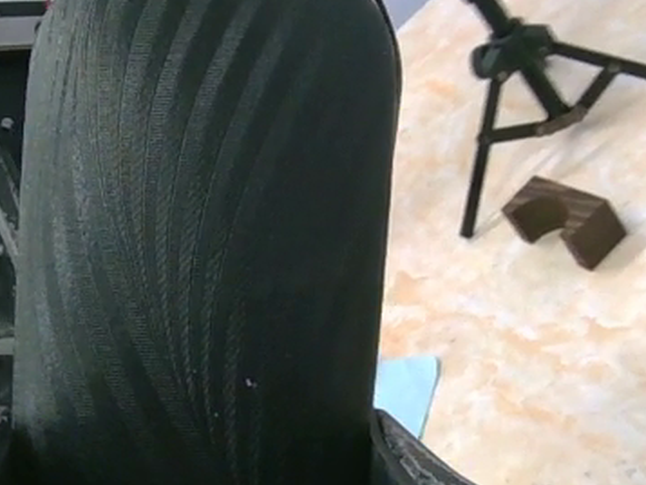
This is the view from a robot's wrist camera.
How far does pixel (397, 415) lie from the point of view of this shot? Answer: 0.476 m
Looking at this photo, is pixel (163, 389) or pixel (458, 104) farther from where the picture was taken? Answer: pixel (458, 104)
Is pixel (339, 151) less than 0.06 m from the camera? Yes or no? Answer: no
What distance is pixel (299, 174) from the camera at? Answer: 0.118 m
